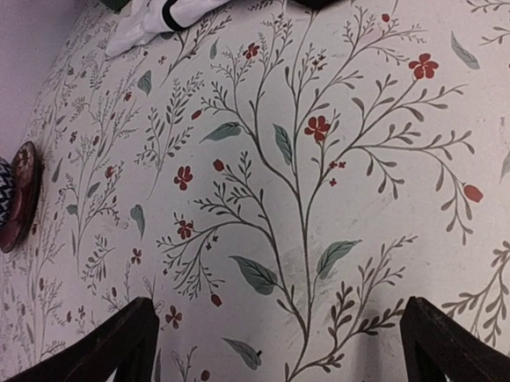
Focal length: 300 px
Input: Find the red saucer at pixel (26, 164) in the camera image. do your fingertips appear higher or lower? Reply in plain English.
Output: The fingertips are lower in the camera image.
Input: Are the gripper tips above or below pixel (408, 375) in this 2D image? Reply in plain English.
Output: The gripper tips appear above pixel (408, 375) in the 2D image.
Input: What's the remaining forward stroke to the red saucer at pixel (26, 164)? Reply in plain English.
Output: Only counting the approach direction, the red saucer at pixel (26, 164) is forward of the fingertip plane by 229 millimetres.
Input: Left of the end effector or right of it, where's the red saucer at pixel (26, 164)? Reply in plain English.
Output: To center on the red saucer at pixel (26, 164), the arm must translate left.
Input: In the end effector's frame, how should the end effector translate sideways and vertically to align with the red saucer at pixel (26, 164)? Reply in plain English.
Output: To line the gripper up with the red saucer at pixel (26, 164) in its own frame, it should move 359 millimetres left and 49 millimetres down.
